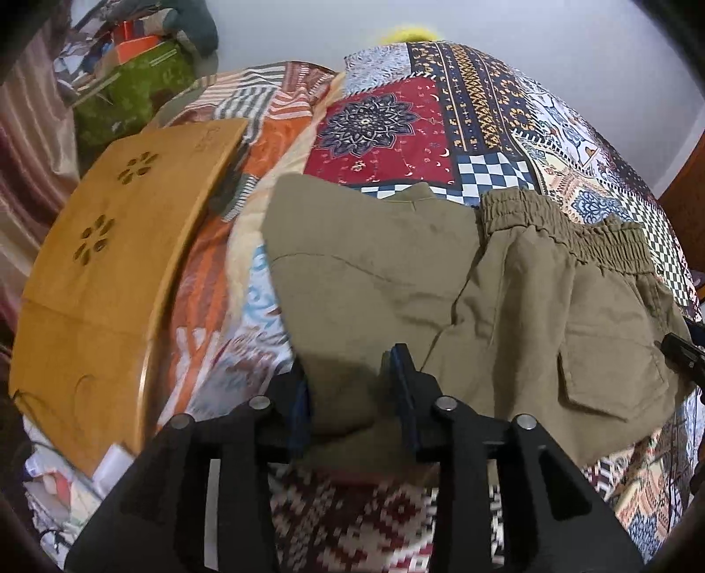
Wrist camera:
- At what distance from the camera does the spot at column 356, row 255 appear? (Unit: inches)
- 6 inches
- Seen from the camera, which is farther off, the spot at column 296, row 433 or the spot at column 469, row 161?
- The spot at column 469, row 161
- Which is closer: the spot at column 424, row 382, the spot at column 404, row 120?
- The spot at column 424, row 382
